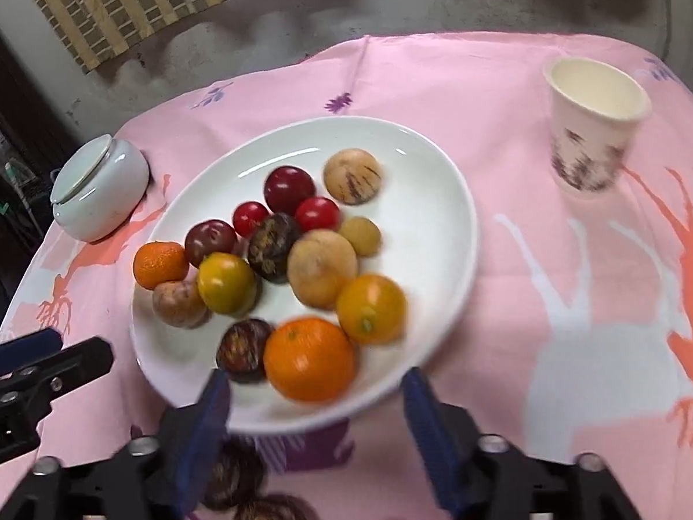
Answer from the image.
Suppose someone mistakenly exchanged the positions of the paper cup and the orange @ x=309, y=360. Would the paper cup end up on the left or right of the orange @ x=309, y=360 from this camera's view?
(A) right
(B) left
Answer:
B
If you walked around to the far side and faced the camera, would the orange @ x=309, y=360 be on your right or left relative to the paper cup?
(A) left
(B) right
Answer:
B
Trimming the image from the bottom edge upward, which of the orange @ x=309, y=360 or the paper cup stays visible longer?
(A) the orange
(B) the paper cup
Answer:
B
